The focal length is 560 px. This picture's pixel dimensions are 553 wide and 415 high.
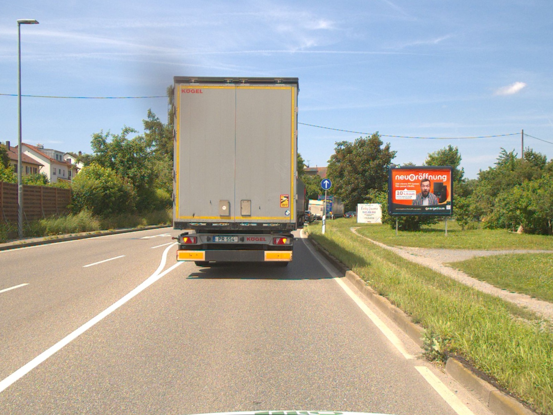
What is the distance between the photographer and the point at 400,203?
3365cm

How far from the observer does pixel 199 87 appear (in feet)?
37.0

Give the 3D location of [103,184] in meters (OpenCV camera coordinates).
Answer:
(-9.42, -1.18, 30.28)

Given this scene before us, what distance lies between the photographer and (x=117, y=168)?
123ft

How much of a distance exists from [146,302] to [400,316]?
3.89 m

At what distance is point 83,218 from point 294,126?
60.2ft

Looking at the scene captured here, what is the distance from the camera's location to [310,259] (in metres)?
16.0

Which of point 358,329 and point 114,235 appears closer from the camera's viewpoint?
point 358,329

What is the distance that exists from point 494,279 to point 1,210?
17155 millimetres

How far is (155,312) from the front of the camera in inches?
311

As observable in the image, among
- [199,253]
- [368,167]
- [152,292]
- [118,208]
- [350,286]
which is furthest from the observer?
[368,167]

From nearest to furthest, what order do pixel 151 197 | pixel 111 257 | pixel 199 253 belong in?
pixel 199 253
pixel 111 257
pixel 151 197

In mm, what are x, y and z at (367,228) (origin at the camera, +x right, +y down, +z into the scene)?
(7126, 1568, 43583)

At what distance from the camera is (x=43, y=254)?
16507mm

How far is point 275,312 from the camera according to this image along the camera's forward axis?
26.0 feet

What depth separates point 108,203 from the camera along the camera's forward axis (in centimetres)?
3086

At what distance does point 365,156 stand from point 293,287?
4751 cm

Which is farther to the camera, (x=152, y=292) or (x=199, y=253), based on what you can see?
(x=199, y=253)

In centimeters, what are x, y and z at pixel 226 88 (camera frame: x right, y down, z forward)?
(-102, -233, 1137)

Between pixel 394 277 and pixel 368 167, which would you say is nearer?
pixel 394 277

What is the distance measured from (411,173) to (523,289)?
20851 millimetres

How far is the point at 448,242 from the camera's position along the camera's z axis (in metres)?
29.4

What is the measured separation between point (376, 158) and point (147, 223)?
27.4 meters
